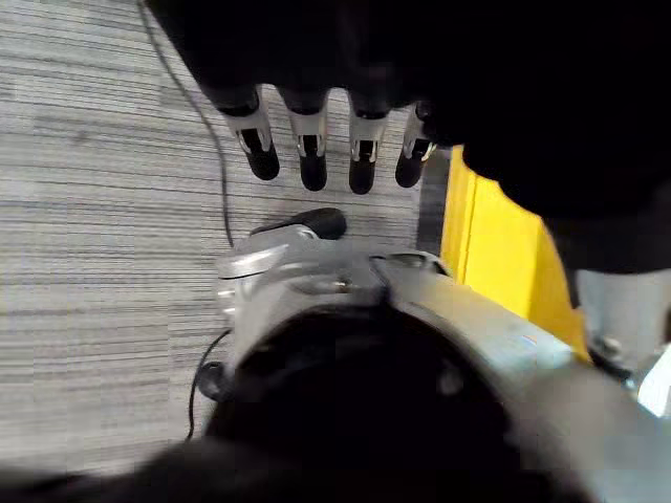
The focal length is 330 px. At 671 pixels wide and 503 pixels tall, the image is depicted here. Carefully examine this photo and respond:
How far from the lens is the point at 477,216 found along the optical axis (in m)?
0.505

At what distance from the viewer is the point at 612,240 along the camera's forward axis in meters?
0.089

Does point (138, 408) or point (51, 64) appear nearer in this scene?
point (51, 64)

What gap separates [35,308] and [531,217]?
82.9 centimetres

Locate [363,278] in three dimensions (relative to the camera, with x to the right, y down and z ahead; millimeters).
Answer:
(10, 3, 162)

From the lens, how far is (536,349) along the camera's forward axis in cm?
11.2

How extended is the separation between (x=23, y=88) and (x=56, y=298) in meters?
0.331

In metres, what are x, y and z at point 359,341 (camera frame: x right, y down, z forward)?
(0.006, 0.026, 0.124)

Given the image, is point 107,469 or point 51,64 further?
point 107,469

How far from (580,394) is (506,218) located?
1.566 ft

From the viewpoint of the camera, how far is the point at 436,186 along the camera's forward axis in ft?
2.238

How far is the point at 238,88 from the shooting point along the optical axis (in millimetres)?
80

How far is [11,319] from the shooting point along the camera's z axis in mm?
536

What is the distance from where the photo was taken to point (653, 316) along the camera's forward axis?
11.2 centimetres

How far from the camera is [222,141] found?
0.579 meters

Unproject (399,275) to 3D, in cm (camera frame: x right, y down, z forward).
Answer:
(2.8, 0.2, 15.8)

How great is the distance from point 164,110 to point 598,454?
669 millimetres

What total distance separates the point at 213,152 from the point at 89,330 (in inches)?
14.95

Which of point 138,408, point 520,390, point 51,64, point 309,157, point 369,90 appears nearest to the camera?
point 369,90

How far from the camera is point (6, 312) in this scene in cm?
53.3

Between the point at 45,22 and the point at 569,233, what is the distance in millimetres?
750

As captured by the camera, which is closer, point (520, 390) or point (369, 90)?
point (369, 90)

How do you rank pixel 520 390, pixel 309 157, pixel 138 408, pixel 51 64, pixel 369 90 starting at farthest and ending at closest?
1. pixel 138 408
2. pixel 51 64
3. pixel 309 157
4. pixel 520 390
5. pixel 369 90
